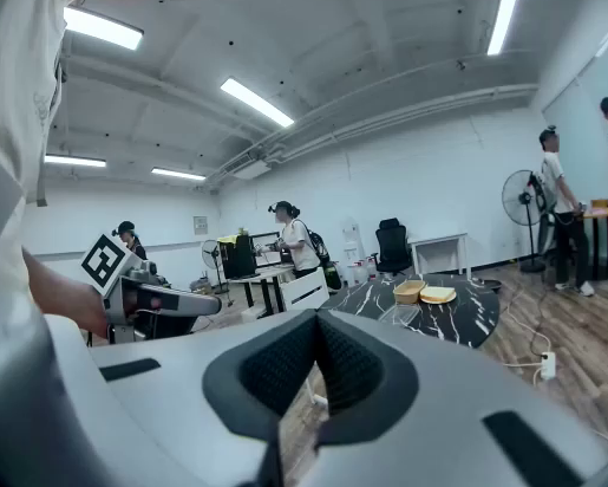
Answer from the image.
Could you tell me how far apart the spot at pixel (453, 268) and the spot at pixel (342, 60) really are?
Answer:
about 3883 millimeters
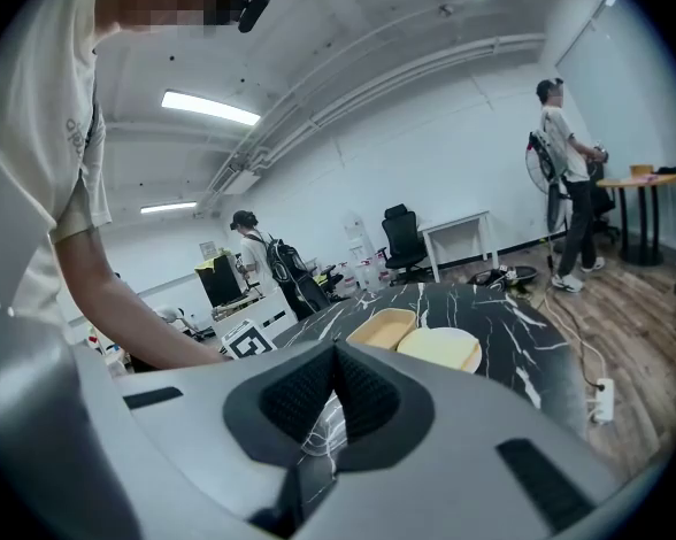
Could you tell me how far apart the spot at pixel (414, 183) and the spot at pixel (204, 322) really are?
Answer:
about 5726 millimeters
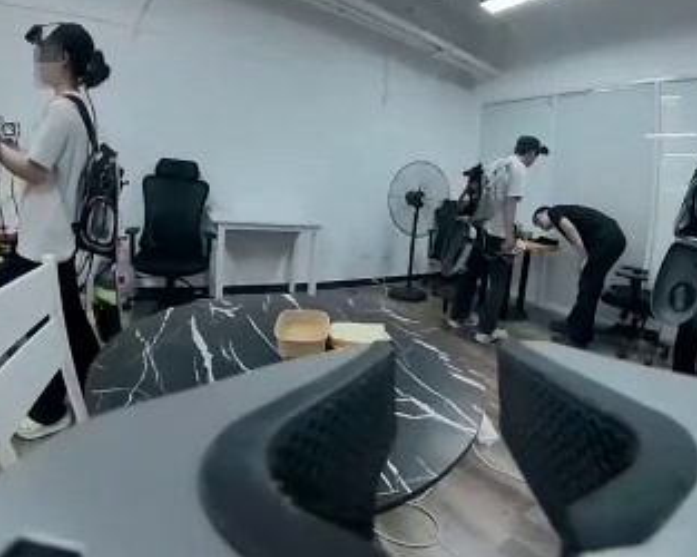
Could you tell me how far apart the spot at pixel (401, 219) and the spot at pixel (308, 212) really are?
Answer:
about 930 millimeters
